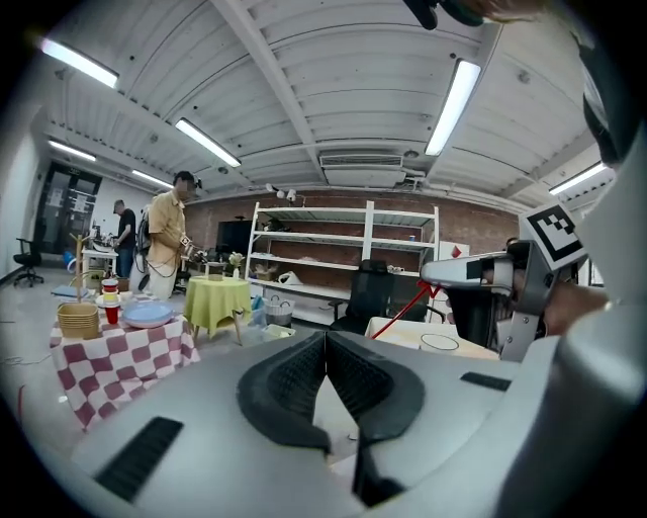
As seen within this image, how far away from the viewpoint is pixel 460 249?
177.2 centimetres

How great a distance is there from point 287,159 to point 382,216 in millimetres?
2047

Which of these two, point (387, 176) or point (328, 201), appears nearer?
point (387, 176)

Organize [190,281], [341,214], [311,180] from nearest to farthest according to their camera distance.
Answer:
[190,281]
[341,214]
[311,180]

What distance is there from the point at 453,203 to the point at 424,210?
67.4cm

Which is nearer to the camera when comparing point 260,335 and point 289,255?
point 260,335

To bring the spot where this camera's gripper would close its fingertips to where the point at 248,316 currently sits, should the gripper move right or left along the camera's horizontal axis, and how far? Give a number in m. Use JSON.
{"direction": "left", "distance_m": 0.819}

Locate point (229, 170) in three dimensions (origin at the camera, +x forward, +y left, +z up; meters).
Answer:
(2.818, 2.069, 1.963)

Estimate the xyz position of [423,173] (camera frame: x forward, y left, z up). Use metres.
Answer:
(2.114, -1.693, 1.438)

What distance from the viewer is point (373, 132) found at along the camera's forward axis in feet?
5.676

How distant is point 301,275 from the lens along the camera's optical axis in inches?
116.07

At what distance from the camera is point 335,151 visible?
2.247m

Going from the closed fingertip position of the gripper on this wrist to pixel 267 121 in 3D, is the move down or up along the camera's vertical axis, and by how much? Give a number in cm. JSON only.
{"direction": "up", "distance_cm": 201.2}

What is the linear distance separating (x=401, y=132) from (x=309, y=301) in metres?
3.167

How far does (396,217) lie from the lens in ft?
7.080

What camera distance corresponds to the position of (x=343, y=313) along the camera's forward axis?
97.15 inches

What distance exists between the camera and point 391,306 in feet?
5.256

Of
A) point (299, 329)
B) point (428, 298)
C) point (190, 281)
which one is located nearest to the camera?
point (190, 281)

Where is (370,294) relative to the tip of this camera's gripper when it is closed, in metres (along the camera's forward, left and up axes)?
(1.535, -0.526, -0.357)

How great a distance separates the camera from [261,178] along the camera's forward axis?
3320 millimetres

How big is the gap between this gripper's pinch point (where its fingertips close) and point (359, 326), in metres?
1.483

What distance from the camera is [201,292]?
1070 millimetres

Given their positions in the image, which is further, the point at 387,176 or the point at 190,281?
the point at 387,176

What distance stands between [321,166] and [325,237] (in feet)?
3.933

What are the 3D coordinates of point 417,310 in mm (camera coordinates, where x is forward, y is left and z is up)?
(1587, -1111, -611)

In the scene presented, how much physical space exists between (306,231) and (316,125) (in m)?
1.839

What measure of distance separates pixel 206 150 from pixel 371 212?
3.188m
